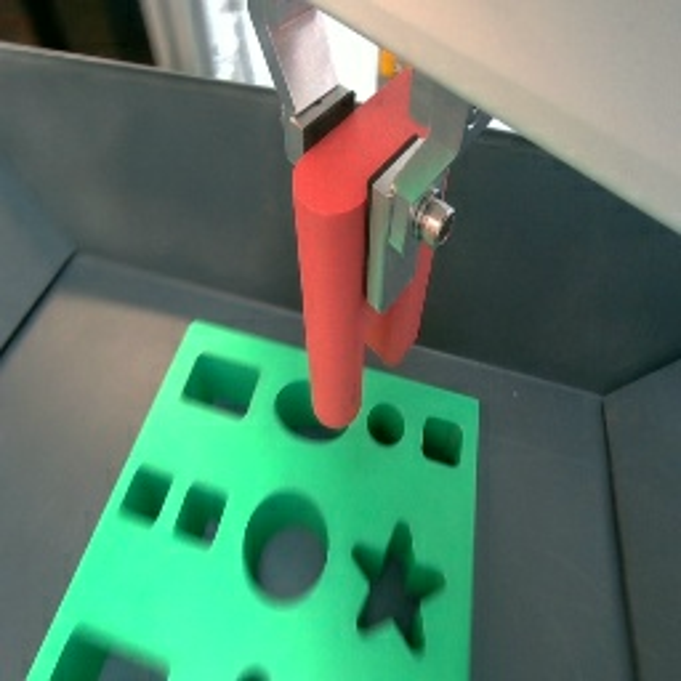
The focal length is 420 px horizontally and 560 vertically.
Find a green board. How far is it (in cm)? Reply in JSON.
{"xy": [240, 536], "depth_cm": 25.6}
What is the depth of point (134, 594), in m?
0.239
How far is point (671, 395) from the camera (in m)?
0.307
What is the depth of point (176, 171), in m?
0.365
